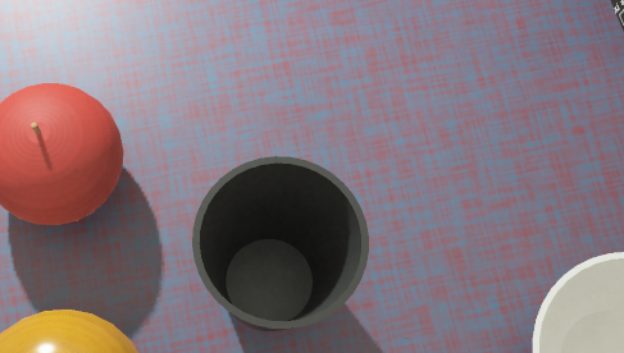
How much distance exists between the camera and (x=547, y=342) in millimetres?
445

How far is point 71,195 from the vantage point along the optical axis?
404 mm

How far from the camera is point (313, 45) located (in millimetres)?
494

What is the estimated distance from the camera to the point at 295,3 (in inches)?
19.72

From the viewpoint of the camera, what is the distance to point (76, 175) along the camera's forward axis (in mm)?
401

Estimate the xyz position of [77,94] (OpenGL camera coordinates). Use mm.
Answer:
(-113, 40, -416)

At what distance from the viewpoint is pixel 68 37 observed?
0.482 meters

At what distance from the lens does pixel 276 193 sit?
0.398 meters

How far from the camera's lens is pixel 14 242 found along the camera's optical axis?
0.446 metres

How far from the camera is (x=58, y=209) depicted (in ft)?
1.334
